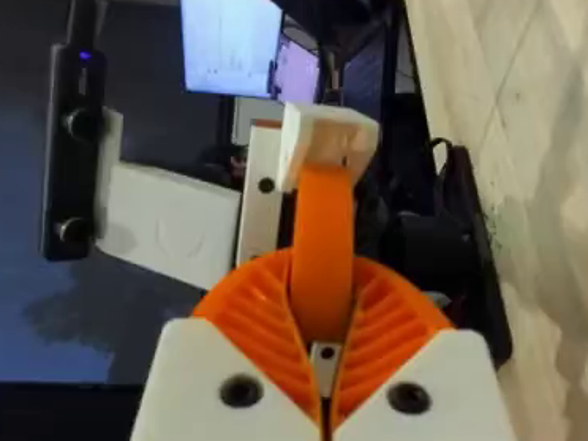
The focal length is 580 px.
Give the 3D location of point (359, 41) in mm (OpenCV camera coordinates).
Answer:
(104, -283, 918)

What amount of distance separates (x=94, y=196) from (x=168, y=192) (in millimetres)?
41

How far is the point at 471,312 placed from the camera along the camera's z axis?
1.418 ft

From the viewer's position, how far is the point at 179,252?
296 mm

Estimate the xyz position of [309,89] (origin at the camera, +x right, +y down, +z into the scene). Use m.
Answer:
(0.034, -0.289, 1.276)

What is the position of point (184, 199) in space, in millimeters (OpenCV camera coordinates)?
(-55, -10, 291)

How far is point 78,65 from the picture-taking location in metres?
0.280

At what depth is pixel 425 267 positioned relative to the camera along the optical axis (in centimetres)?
42.6

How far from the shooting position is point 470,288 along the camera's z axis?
17.10 inches

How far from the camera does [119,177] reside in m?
0.302

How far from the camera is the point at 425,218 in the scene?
1.490 feet

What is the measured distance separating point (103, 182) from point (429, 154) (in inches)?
14.26

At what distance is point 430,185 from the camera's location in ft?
1.868

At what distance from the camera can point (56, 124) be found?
281 mm
